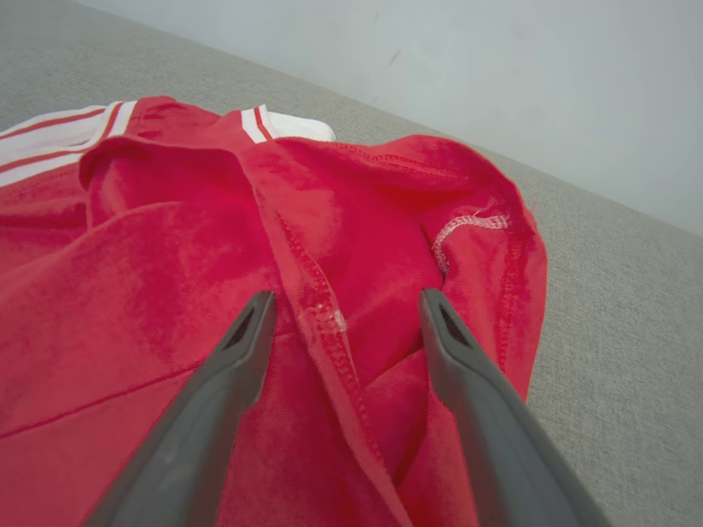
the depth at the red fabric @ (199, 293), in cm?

12.2 centimetres

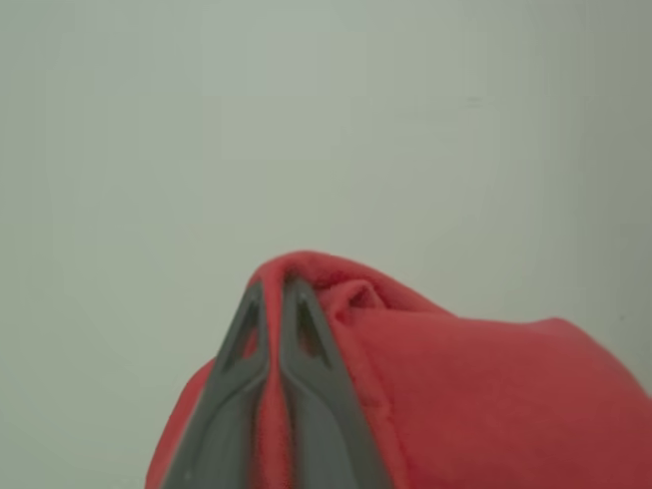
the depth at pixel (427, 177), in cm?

63.9 centimetres

